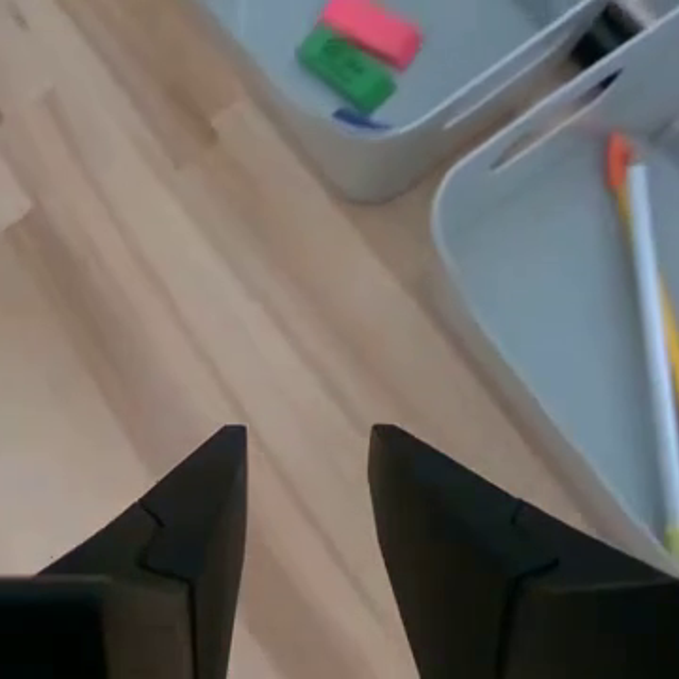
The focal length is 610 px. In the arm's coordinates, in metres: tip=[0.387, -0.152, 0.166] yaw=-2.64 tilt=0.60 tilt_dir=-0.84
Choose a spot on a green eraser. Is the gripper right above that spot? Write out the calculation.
Green eraser: pixel (357, 53)
Where the gripper would land: (342, 470)
Gap right in the picture ≈ 0.013 m
Gap up in the picture ≈ 0.197 m
Picture right, in the arm's axes = (cos(yaw), sin(yaw)) = (cos(-2.64), sin(-2.64)) = (-0.877, -0.481)
Picture up, in the arm's axes = (-sin(yaw), cos(yaw)) = (0.481, -0.877)
Move = gap right · picture right + gap up · picture up = 0.013 · (-0.877, -0.481) + 0.197 · (0.481, -0.877) = (0.083, -0.179) m
New position = tip + move = (0.387, -0.152) + (0.083, -0.179) = (0.470, -0.331) m
Distance to move = √(0.083² + (-0.179)²) = 0.197 m
Lined up (within 0.02 m)? 0.197 ≥ 0.02, so no
